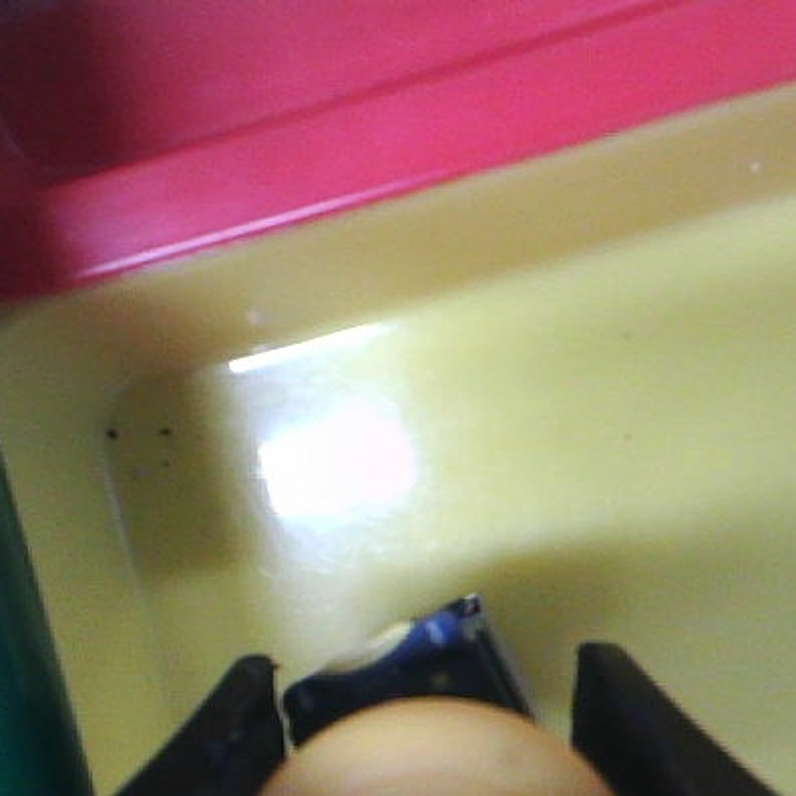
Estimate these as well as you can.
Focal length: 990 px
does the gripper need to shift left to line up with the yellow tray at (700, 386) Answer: No
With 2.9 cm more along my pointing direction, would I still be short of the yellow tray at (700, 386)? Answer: Yes
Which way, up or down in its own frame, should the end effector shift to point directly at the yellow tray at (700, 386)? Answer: Up
